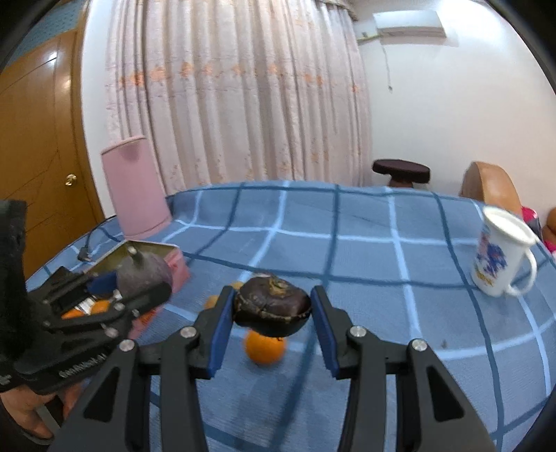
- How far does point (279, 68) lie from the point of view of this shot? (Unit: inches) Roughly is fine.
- 45 inches
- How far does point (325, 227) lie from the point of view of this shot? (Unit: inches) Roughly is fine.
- 14 inches
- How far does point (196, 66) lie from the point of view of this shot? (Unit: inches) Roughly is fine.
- 34 inches
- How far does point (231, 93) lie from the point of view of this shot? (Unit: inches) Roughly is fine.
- 42 inches
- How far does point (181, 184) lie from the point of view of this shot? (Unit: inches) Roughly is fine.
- 42 inches
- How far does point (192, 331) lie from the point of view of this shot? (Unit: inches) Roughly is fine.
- 3 inches
